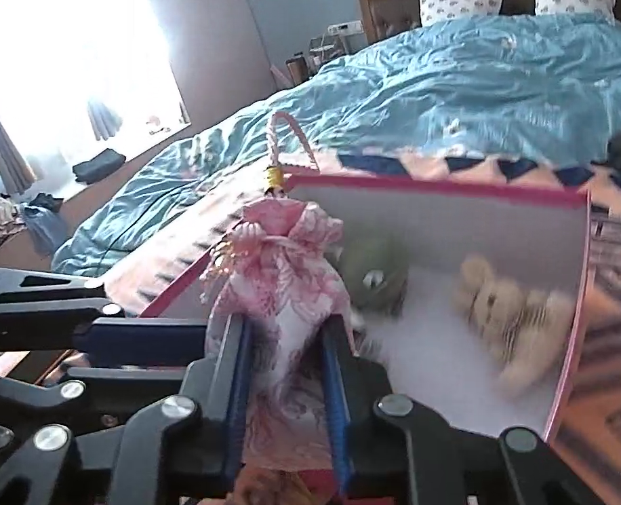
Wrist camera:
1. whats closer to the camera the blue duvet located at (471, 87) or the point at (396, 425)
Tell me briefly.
the point at (396, 425)
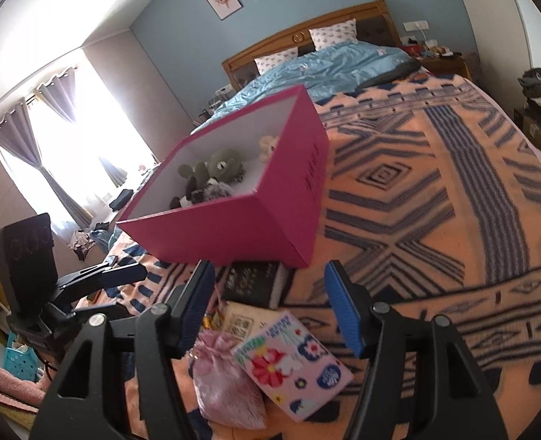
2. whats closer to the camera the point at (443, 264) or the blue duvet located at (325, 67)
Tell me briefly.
the point at (443, 264)
